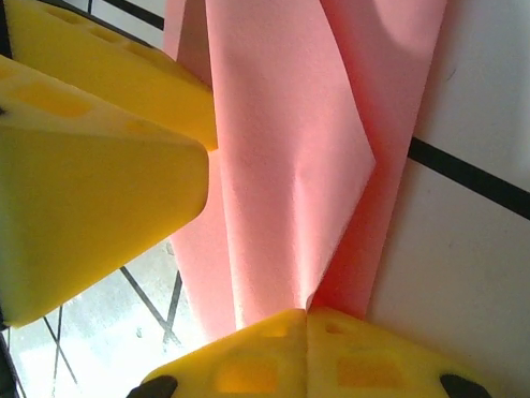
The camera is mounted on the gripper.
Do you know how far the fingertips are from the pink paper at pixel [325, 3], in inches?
approx. 2.8 in
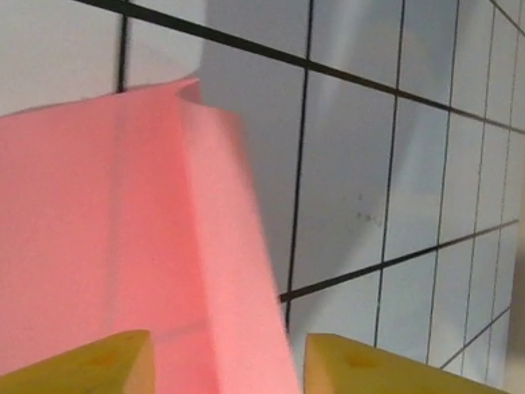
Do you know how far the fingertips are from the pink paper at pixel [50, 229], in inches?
approx. 2.6 in
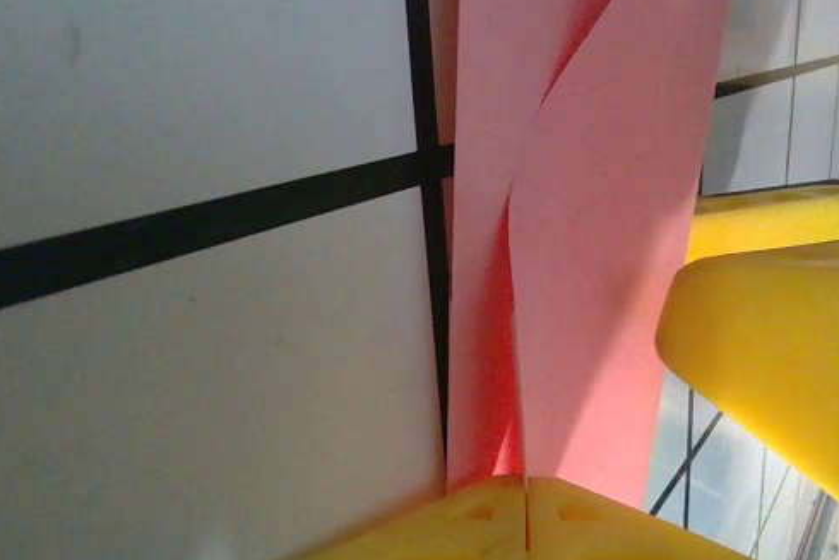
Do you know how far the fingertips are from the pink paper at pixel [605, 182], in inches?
approx. 2.0 in
